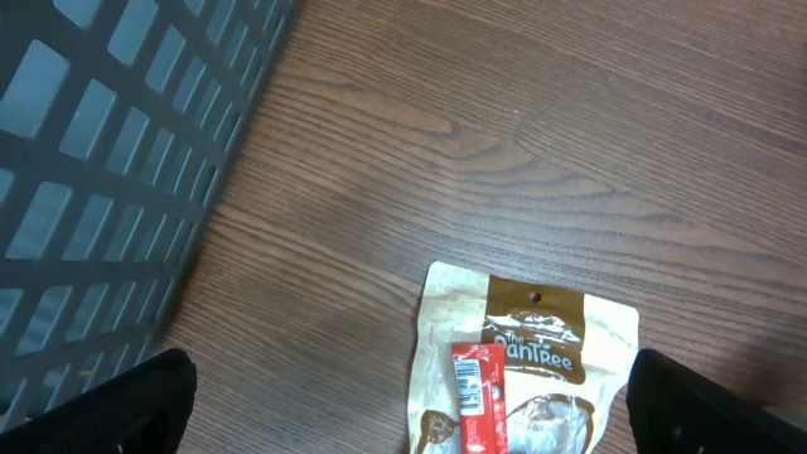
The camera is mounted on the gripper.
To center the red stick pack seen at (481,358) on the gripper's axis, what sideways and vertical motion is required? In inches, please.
right 1.9 in; down 4.6 in
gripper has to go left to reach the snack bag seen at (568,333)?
no
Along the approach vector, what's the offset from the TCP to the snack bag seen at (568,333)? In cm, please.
14.7 cm
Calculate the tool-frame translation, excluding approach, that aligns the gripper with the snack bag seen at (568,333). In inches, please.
right 4.4 in; down 4.5 in
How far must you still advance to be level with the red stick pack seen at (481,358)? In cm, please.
12.7 cm
